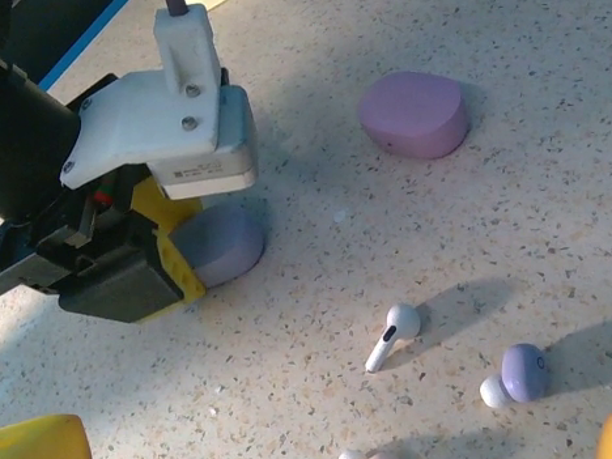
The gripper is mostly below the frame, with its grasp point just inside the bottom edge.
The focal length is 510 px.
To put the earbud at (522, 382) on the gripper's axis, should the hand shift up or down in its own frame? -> down
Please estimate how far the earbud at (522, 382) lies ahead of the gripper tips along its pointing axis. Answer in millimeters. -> 75 millimeters
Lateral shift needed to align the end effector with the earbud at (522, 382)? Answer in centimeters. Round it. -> right 7 centimeters
